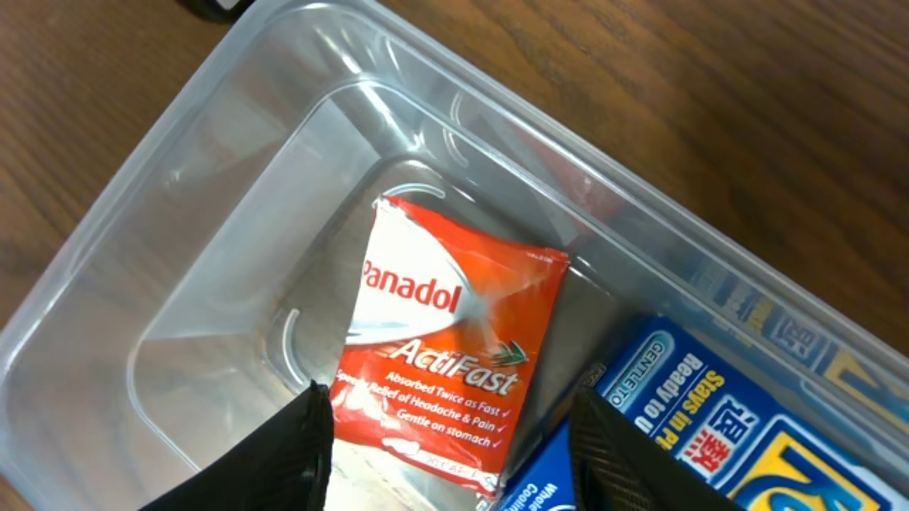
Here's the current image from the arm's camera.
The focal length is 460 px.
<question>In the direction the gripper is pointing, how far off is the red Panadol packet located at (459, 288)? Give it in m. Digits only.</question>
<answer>0.065</answer>
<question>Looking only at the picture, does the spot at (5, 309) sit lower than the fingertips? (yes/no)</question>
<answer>no</answer>
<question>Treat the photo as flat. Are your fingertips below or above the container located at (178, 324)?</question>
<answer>below</answer>
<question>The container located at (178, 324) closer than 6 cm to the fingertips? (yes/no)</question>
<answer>no</answer>
